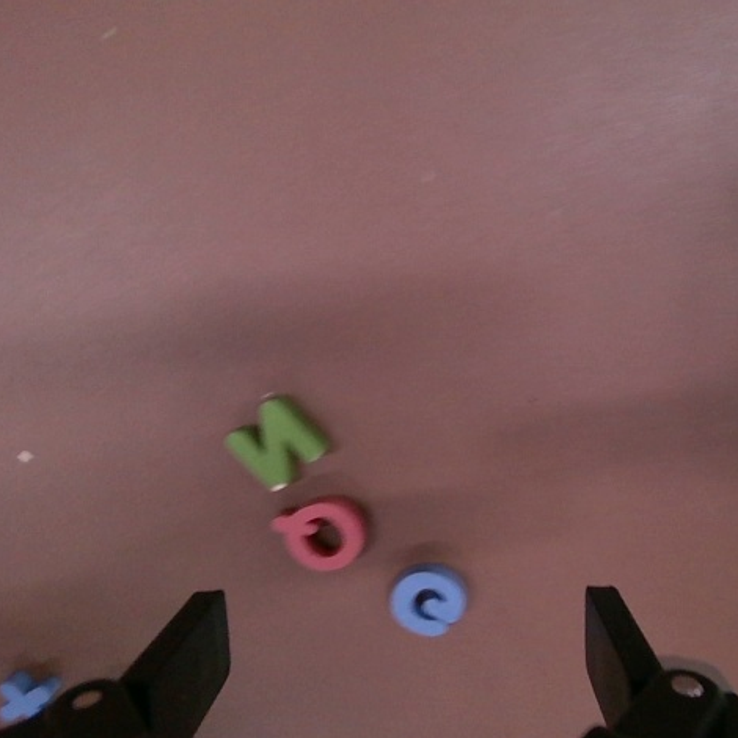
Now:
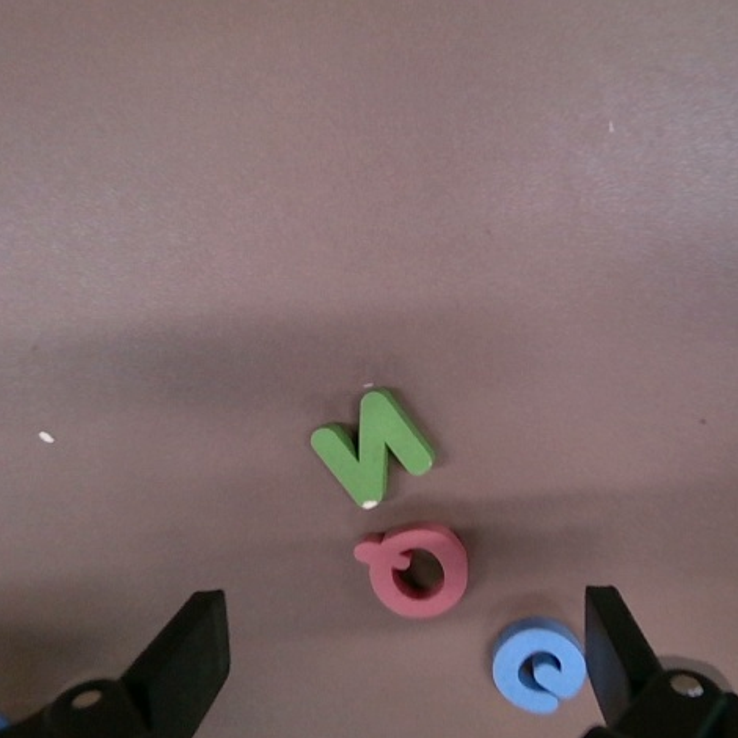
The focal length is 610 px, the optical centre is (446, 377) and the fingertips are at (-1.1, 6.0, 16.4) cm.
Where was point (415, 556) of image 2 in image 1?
[320, 523]
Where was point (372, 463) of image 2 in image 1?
[277, 456]
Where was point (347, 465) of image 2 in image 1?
[257, 459]
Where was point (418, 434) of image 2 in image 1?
[311, 430]
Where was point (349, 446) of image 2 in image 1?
[256, 444]
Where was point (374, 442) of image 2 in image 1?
[276, 439]
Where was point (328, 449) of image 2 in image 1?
[241, 448]
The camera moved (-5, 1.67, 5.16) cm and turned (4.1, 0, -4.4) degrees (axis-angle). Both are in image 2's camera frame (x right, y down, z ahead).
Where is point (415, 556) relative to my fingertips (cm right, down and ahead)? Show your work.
Match in image 1: (320, 523)
Lens distortion: small
Without the rotation = (320, 523) rotated by (-4.1, 0, 4.4) degrees = (305, 560)
Shift in x = 305 - 415 = -110 px
Pixels from centre = 305 - 446 = -141 px
Depth = (focal length * move right - pixels from centre * move ahead) / shift = (610 * (-5) - (-141) * 5.16) / (-110) = (-3050 - (-727.56)) / (-110) = -2322.44 / (-110) = 21.1 cm
Right of the camera = (x - centre x) * depth / focal length = (415 - 446) * 21.1 / 610 = -1.1 cm
Down from the camera = (y - centre y) * depth / focal length = (556 - 377) * 21.1 / 610 = 6.2 cm
From the fingertips = (right, down, depth) - fingertips = (-1.1, 6.2, 21.1) - (-1.1, 6.0, 16.4) = (0.0, 0.2, 4.7) cm
If I closed now, would that point be between the fingertips? no
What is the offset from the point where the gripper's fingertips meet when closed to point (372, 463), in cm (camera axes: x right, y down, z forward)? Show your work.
Match in image 1: (277, 456)
Lens distortion: small
Without the rotation = (277, 456) rotated by (-4.1, 0, 4.4) degrees = (268, 487)
Shift in x = 268 - 372 = -104 px
Pixels from centre = 268 - 446 = -178 px
Depth = (focal length * move right - pixels from centre * move ahead) / shift = (610 * (-5) - (-178) * 5.16) / (-104) = (-3050 - (-918.48)) / (-104) = -2131.52 / (-104) = 20.5 cm
Right of the camera = (x - centre x) * depth / focal length = (372 - 446) * 20.5 / 610 = -2.5 cm
Down from the camera = (y - centre y) * depth / focal length = (463 - 377) * 20.5 / 610 = 2.9 cm
From the fingertips = (right, down, depth) - fingertips = (-2.5, 2.9, 20.5) - (-1.1, 6.0, 16.4) = (-1.4, -3.1, 4.1) cm
If I closed now, would that point be between the fingertips? no
